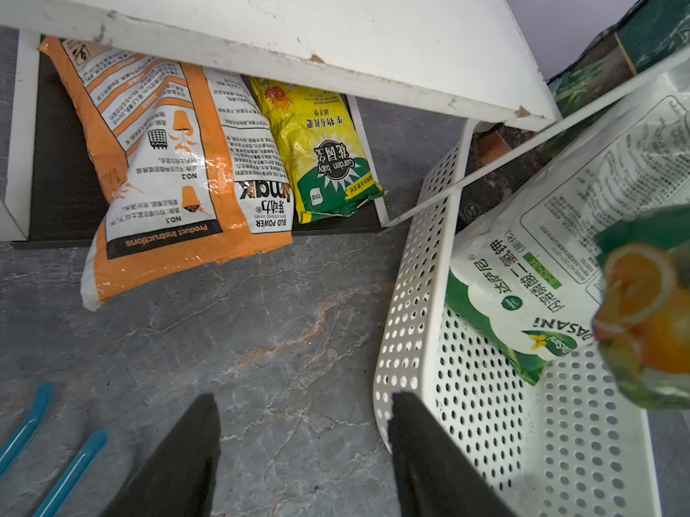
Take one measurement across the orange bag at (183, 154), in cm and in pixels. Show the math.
True size ≈ 11.1 cm
Opposite edges: (96, 169), (273, 139)
Size in the image = √((273 - 96)² + (169 - 139)²) = 180 px
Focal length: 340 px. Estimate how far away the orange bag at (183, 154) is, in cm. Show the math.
Depth = focal length · true size / size in the image = 340 · 11.1 / 180 = 21.0 cm
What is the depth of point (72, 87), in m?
0.216
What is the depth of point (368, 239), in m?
0.330
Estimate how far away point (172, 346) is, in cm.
22.2
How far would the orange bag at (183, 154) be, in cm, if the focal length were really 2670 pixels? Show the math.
Depth = focal length · true size / size in the image = 2670 · 11.1 / 180 = 164.7 cm
